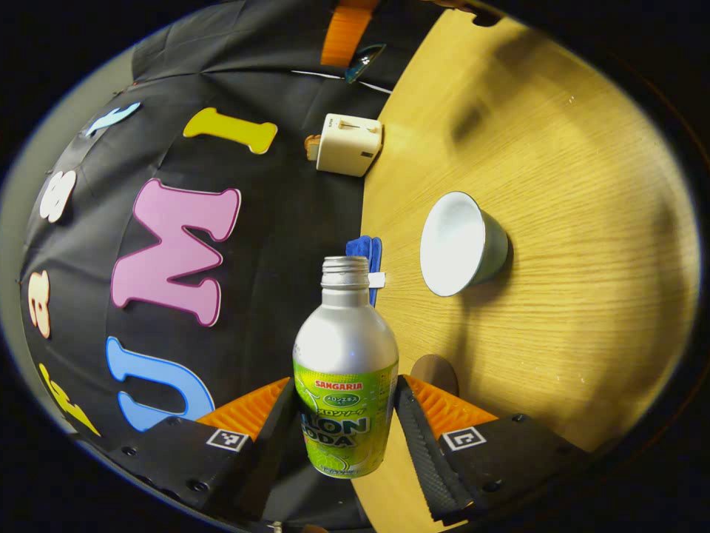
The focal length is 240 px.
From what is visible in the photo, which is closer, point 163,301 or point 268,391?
point 268,391

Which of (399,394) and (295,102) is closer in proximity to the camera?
(399,394)

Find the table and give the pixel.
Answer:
(560, 222)

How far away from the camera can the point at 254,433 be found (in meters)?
0.069

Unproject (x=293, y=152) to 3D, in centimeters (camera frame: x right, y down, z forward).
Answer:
(-16.7, -35.7, 56.9)

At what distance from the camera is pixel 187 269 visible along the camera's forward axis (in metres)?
0.428

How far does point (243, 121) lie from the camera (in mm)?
523

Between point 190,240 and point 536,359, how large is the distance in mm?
601

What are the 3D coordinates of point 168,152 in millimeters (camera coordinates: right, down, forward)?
(-523, -373, 435)

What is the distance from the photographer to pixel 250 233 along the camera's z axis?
507mm

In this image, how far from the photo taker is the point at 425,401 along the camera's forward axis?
0.100 metres

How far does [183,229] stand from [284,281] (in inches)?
11.14

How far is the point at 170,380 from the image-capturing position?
0.373 meters

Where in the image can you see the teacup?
(462, 243)

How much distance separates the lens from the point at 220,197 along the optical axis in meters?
0.476

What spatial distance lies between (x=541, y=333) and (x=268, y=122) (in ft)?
2.568

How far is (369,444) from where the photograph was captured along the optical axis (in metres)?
0.103

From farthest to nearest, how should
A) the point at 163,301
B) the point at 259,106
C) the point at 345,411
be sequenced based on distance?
the point at 259,106, the point at 163,301, the point at 345,411

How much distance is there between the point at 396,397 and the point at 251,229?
1.664 ft
